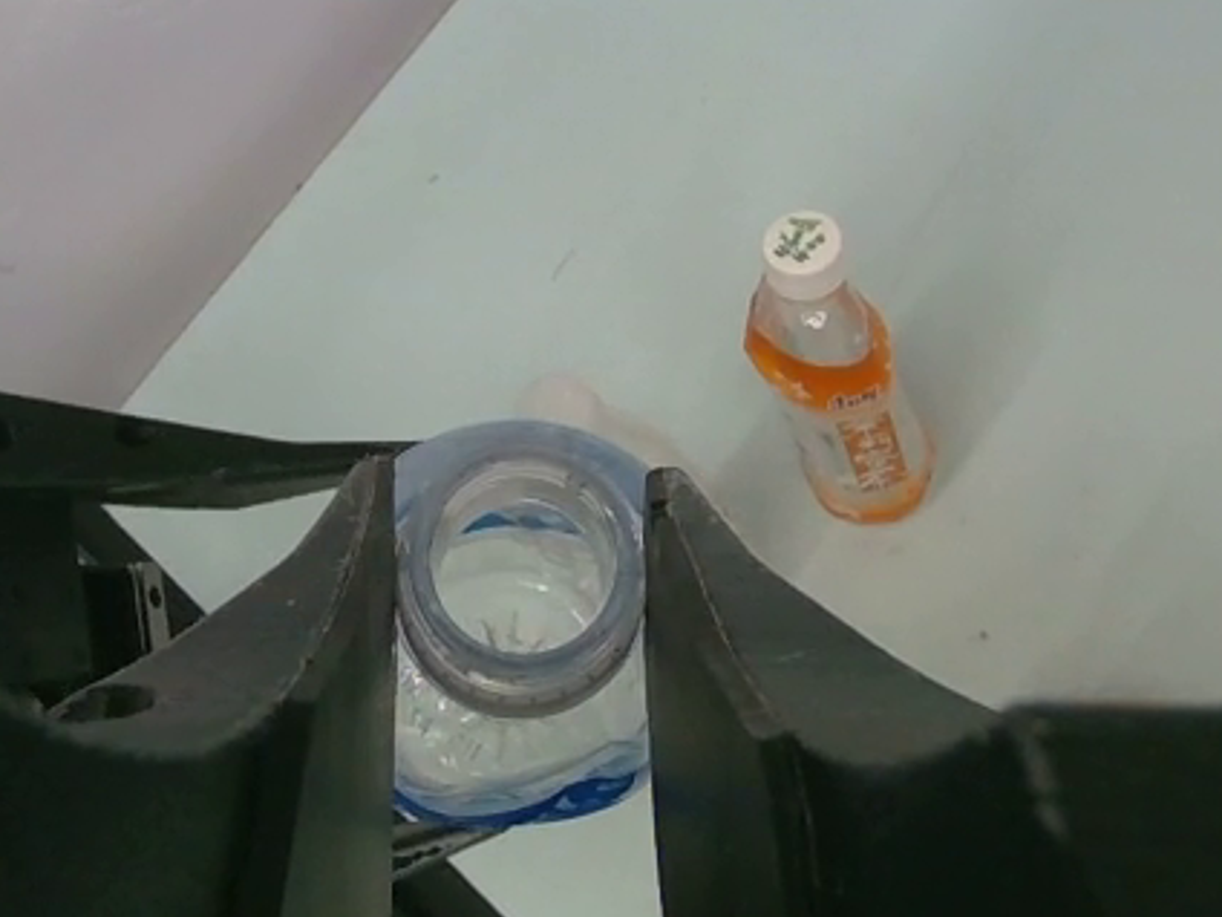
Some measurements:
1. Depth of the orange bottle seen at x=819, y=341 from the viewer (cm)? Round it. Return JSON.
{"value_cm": 43}
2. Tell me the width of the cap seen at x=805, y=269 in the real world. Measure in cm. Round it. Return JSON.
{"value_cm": 3}
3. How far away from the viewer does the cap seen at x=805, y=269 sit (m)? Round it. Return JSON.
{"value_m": 0.41}
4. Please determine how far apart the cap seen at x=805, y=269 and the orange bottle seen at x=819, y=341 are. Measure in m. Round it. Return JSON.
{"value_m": 0.04}
